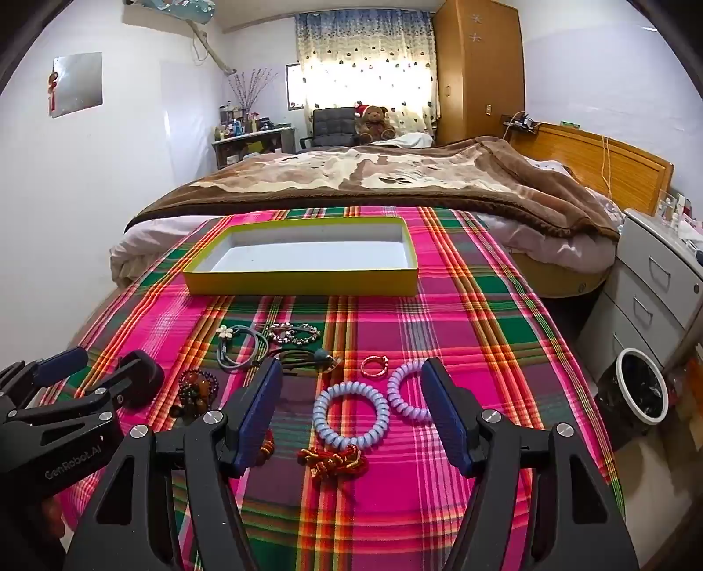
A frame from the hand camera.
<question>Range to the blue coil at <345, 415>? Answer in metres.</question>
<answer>I'd estimate 0.175 metres.</answer>
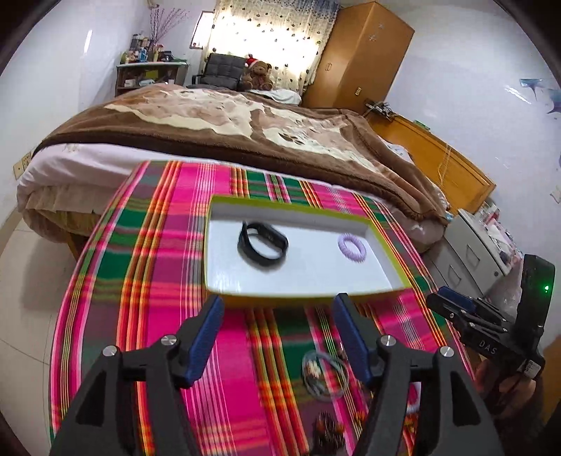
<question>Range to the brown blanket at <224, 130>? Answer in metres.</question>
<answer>I'd estimate 0.691 metres.</answer>
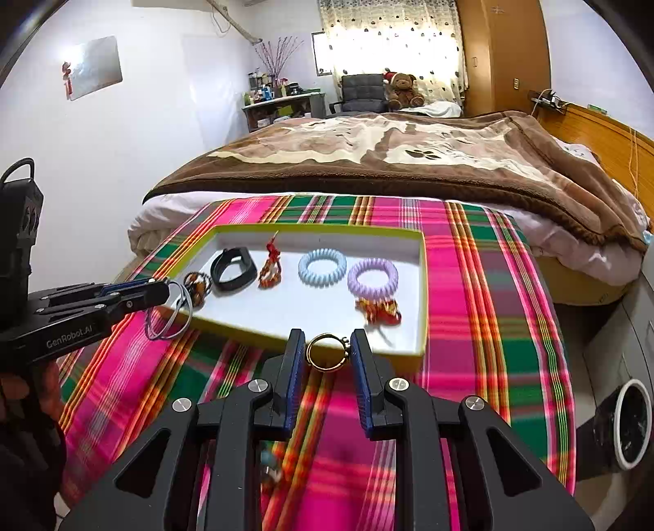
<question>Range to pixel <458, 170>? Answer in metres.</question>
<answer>I'd estimate 0.581 metres.</answer>
